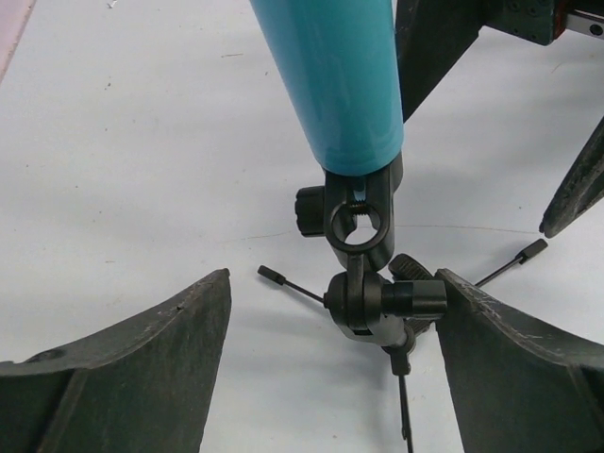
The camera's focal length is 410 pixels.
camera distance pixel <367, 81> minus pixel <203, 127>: -303 millimetres
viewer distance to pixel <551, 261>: 274 millimetres
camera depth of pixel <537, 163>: 299 millimetres
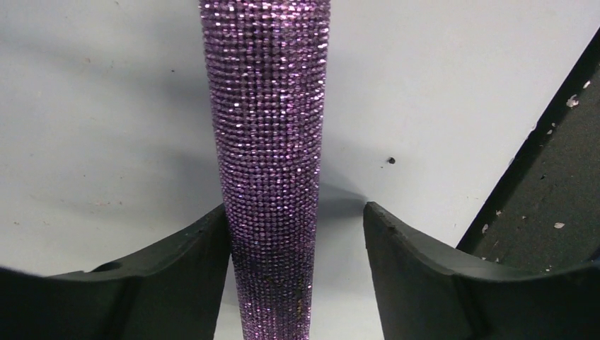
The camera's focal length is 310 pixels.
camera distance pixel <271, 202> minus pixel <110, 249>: -69 millimetres
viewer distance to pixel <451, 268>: 68 millimetres
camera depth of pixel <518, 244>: 153 millimetres
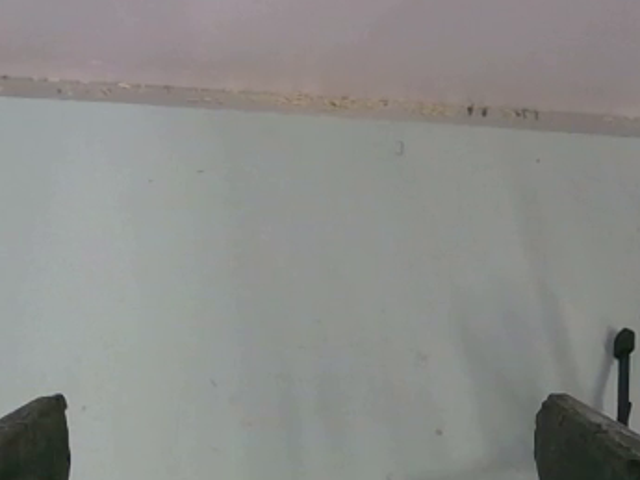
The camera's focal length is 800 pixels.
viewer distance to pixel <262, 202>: 552 millimetres
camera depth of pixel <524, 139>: 651 millimetres
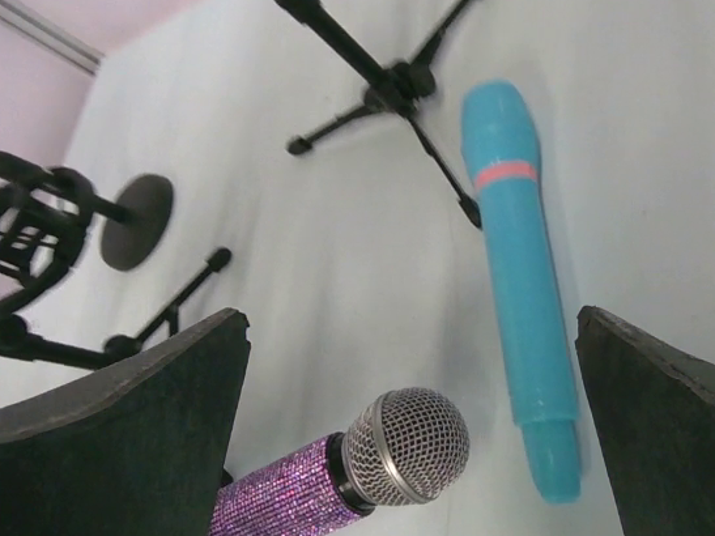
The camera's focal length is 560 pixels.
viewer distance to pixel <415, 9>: 464 millimetres
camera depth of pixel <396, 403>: 235 millimetres
